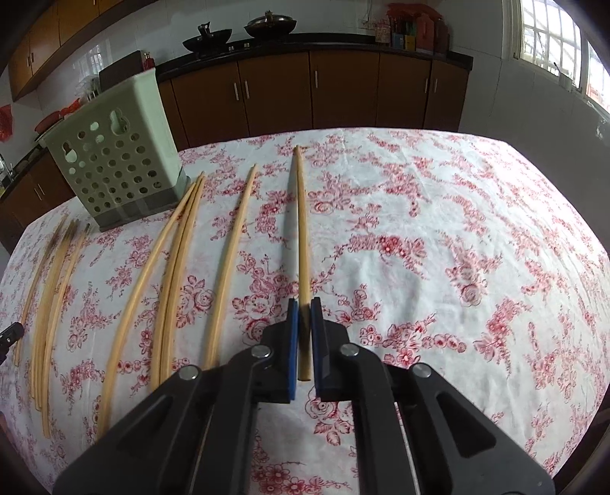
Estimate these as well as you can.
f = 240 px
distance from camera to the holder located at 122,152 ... 153 millimeters
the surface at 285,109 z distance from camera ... 1161 millimeters
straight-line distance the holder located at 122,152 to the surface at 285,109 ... 1230 millimeters
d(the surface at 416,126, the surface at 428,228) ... 1573 millimeters
